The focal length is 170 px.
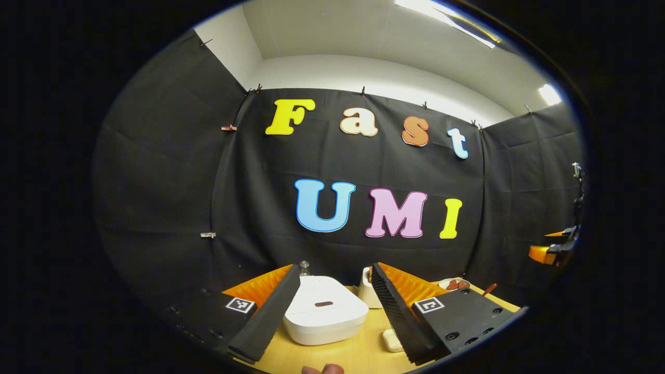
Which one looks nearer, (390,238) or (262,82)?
(390,238)

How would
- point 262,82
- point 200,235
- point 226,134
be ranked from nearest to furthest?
point 200,235, point 226,134, point 262,82

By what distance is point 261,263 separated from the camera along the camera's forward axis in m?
0.842

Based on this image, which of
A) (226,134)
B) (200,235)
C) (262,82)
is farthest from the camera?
(262,82)

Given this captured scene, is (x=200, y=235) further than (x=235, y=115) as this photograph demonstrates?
No

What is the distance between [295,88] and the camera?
3.303ft

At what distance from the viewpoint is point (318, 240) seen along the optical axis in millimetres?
863

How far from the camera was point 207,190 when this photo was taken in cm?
75.9

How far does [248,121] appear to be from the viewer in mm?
940

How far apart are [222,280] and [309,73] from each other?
1.853 m

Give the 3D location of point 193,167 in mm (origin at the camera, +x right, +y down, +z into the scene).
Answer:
(-754, -142, 638)

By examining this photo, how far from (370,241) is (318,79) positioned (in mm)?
1374

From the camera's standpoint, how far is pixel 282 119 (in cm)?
94.9

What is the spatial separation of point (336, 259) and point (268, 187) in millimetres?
599

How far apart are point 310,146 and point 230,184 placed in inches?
21.79

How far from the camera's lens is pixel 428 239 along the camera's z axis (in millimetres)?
798

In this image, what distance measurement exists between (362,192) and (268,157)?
595mm

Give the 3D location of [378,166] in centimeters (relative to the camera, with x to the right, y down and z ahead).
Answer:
(25.0, -15.4, 91.3)

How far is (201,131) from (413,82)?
1.665 m

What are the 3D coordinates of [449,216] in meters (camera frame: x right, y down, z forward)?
(0.676, 0.173, 0.796)

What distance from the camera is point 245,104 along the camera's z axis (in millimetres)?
956

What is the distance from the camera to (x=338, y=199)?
894mm
